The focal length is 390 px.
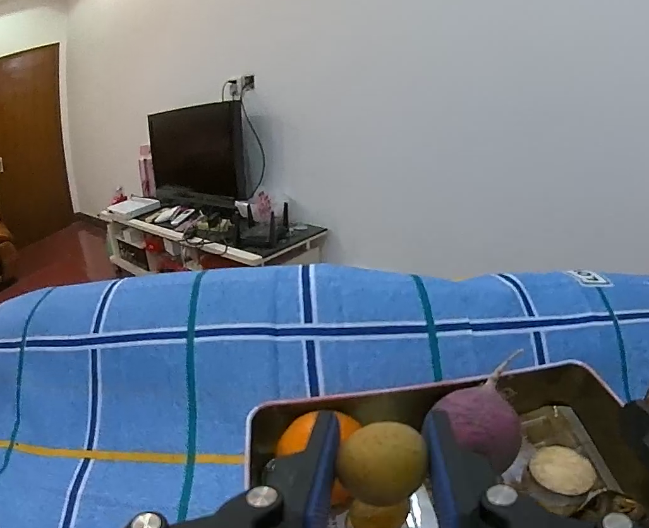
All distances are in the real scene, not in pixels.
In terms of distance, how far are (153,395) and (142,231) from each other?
1976mm

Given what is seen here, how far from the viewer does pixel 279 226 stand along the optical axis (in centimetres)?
148.6

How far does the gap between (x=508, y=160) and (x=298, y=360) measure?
1063mm

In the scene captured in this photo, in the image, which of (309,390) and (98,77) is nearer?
(309,390)

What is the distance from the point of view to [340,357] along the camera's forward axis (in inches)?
9.12

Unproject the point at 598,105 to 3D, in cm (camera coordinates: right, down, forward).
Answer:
(73.1, -48.7, 81.9)

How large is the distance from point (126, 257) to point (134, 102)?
1060mm

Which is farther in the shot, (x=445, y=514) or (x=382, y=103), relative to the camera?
(x=382, y=103)

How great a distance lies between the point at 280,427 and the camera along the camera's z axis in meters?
0.180

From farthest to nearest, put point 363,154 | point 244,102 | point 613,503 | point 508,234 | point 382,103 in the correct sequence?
point 244,102
point 363,154
point 382,103
point 508,234
point 613,503

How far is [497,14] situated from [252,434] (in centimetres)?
124.9

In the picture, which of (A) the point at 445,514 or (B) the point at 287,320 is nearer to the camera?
(A) the point at 445,514

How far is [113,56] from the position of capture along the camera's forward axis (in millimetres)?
2327

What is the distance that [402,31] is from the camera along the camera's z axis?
3.672ft

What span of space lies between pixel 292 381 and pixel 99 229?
379.1 cm

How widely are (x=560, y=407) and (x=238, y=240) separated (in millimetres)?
1305

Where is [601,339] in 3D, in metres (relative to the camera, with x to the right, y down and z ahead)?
(0.201, 0.049, 0.227)

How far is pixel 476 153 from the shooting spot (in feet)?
3.629

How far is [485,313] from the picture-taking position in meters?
0.242

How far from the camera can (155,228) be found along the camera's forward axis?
5.706 ft

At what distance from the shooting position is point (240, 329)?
240mm

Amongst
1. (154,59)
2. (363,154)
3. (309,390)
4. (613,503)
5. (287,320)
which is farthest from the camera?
(154,59)

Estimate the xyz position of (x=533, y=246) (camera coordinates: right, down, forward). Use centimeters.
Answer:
(63.8, -7.3, 107.5)
